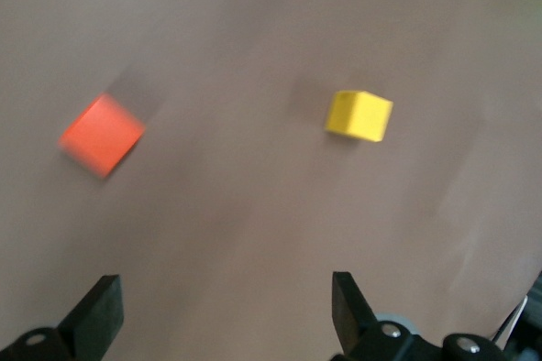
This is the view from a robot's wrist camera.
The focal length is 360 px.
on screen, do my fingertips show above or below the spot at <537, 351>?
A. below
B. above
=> B
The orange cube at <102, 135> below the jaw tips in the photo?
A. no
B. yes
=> A
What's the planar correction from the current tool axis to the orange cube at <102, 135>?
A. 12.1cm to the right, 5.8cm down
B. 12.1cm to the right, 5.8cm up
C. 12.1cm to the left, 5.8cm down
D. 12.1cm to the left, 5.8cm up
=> D
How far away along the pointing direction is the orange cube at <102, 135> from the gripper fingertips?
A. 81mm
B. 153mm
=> B
